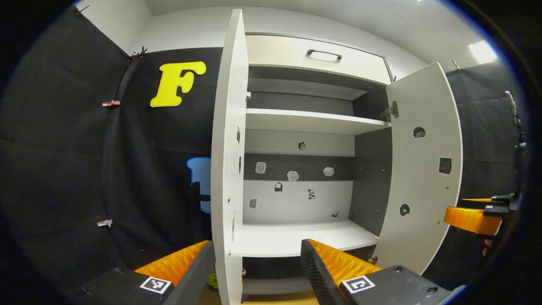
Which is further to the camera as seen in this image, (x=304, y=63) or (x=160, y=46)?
(x=160, y=46)

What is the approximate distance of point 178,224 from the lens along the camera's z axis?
0.693 m

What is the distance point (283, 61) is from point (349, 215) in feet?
2.346

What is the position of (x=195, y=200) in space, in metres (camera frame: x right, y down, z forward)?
(-0.330, 0.238, 0.715)

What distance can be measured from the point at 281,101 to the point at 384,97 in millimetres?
400

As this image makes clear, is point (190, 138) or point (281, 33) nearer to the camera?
point (281, 33)

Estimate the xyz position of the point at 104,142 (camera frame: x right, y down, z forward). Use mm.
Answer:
(-826, -71, 608)

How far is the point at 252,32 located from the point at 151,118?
0.633 meters

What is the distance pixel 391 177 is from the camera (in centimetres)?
46.1

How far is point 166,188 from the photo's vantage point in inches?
27.36

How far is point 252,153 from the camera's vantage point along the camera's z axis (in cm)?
66.9

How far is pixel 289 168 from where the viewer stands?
2.242ft

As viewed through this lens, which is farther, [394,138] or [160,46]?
[160,46]

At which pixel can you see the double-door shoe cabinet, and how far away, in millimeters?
(302, 123), 545 millimeters

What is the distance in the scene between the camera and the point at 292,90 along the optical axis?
660mm

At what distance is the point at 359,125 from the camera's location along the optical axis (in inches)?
20.31

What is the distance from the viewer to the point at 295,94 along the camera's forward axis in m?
0.703

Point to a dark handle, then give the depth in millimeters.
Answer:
(311, 51), 395 millimeters

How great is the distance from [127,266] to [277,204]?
3.352 feet
